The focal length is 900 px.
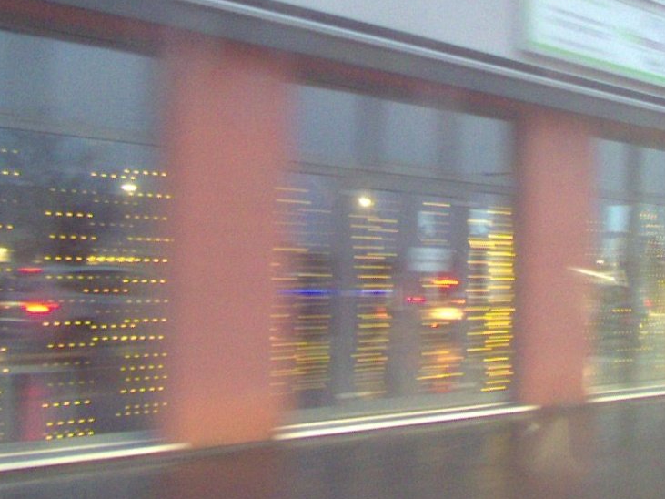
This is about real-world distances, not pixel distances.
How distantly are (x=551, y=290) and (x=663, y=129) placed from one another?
8.74ft

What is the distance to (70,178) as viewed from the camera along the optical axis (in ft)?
38.0

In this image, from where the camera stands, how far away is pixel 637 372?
406 inches

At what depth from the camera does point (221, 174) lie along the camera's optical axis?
6.74 metres

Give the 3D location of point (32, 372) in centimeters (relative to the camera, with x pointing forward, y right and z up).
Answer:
(591, -199, -78)

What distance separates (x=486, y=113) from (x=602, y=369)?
3661mm

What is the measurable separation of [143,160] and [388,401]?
294cm

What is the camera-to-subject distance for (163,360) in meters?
6.53

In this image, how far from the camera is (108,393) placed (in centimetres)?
672

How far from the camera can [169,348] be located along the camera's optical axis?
648 cm

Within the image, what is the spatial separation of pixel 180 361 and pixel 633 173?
20.4 feet

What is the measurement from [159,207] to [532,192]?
13.4ft

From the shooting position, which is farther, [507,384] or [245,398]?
[507,384]

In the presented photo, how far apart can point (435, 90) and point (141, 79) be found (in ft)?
9.35

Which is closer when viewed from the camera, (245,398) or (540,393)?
(245,398)

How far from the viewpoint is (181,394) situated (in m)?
6.46

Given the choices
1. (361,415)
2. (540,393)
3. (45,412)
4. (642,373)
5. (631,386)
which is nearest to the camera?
(45,412)

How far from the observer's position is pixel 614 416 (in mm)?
8621

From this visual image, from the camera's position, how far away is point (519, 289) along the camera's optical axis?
29.8 feet

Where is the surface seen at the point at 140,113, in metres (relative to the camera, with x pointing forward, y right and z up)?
(6.77, -1.44, 0.98)

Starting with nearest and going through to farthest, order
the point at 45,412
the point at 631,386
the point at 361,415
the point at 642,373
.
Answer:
the point at 45,412 → the point at 361,415 → the point at 631,386 → the point at 642,373

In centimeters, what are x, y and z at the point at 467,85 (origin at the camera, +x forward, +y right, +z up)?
(833, 122, 144)
